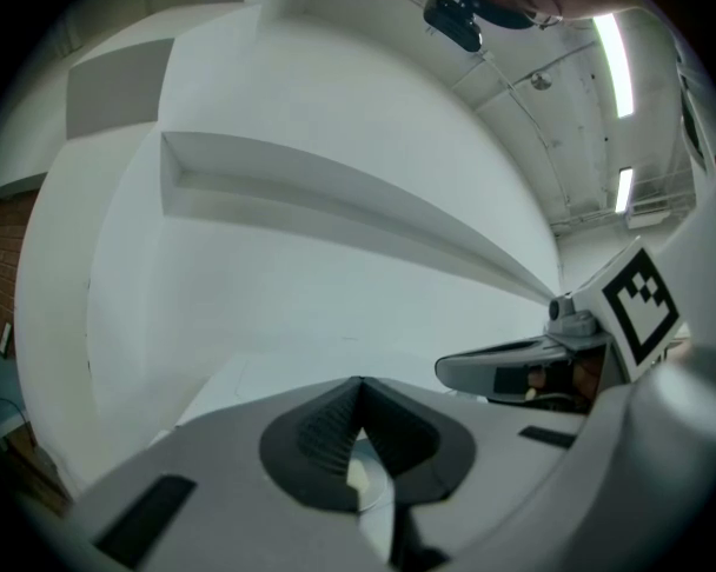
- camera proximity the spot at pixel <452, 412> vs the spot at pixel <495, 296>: the spot at pixel <452, 412>
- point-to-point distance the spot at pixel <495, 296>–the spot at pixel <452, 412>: 48.7 inches
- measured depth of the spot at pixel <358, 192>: 19.9 inches
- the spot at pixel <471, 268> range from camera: 33.7 inches
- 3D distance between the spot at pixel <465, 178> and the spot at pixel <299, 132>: 28.1 inches
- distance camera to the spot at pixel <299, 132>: 13.7 inches
